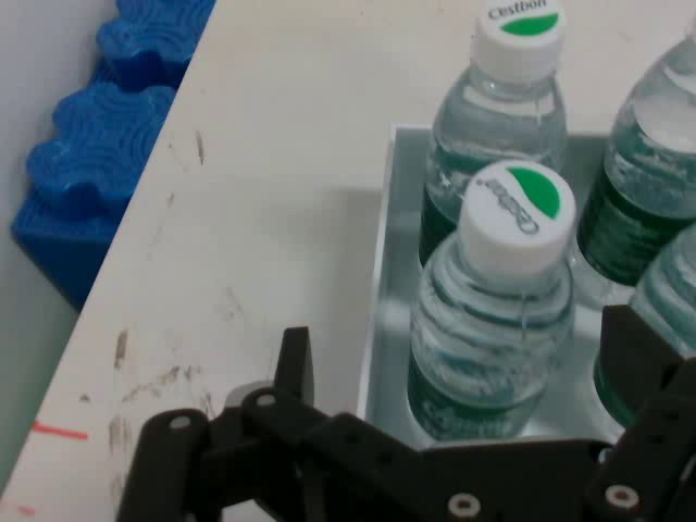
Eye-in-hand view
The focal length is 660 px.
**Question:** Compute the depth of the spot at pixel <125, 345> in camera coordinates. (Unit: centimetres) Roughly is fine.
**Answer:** 38 cm

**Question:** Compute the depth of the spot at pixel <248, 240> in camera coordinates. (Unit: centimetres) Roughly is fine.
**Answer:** 41 cm

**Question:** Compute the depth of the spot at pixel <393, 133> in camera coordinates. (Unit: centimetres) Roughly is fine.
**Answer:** 35 cm

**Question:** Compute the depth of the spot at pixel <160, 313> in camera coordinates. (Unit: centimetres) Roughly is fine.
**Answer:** 39 cm

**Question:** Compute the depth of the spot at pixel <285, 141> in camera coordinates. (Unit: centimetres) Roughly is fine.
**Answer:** 46 cm

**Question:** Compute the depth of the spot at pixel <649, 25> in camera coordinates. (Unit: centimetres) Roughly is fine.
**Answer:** 50 cm

